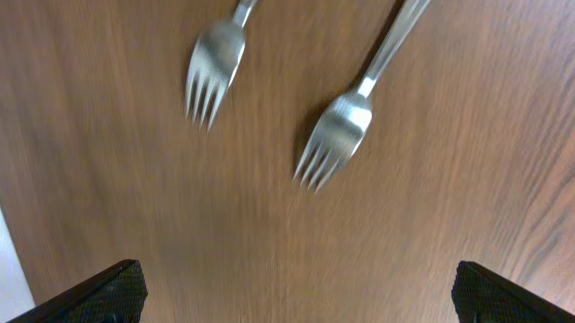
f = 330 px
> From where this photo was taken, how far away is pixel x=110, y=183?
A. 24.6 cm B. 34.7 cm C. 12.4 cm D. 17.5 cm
A
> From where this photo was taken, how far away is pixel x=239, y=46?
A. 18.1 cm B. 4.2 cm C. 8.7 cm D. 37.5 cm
A
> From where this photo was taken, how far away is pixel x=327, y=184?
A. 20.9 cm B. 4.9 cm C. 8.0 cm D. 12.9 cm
A
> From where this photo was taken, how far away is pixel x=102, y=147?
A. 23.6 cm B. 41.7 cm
A
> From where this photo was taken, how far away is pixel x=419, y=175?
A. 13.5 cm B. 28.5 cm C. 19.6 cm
C
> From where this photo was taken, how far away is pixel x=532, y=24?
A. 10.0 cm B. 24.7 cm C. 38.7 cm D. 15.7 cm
D
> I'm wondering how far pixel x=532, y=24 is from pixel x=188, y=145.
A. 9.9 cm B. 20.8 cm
B
